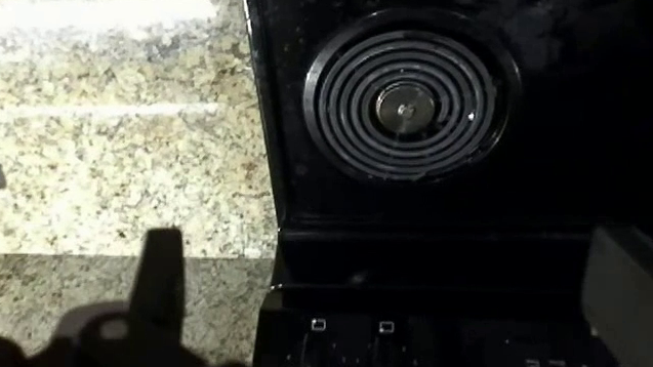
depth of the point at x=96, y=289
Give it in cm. 103.6 cm
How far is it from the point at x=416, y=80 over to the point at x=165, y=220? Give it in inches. 16.8 in
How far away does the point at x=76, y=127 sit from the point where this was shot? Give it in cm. 96.0 cm
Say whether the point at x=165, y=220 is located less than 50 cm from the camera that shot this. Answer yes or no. no
